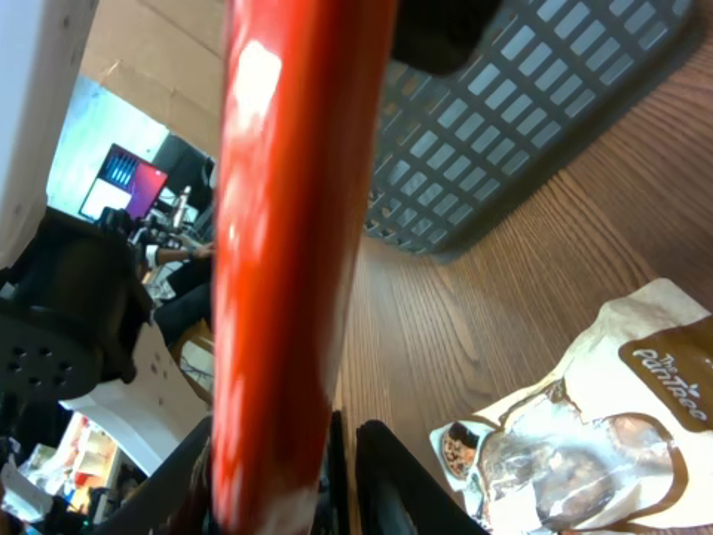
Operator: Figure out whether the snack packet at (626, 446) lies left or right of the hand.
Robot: Right
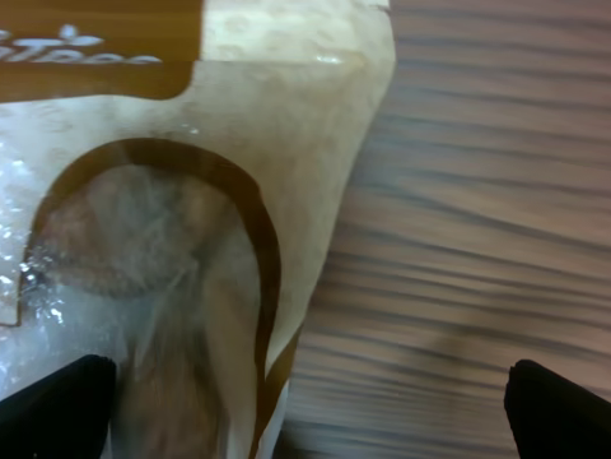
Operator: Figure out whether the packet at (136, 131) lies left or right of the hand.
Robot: Left
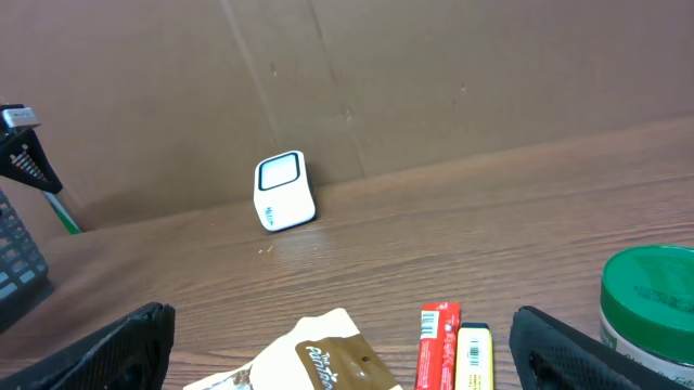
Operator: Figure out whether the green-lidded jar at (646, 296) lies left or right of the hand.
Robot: Right
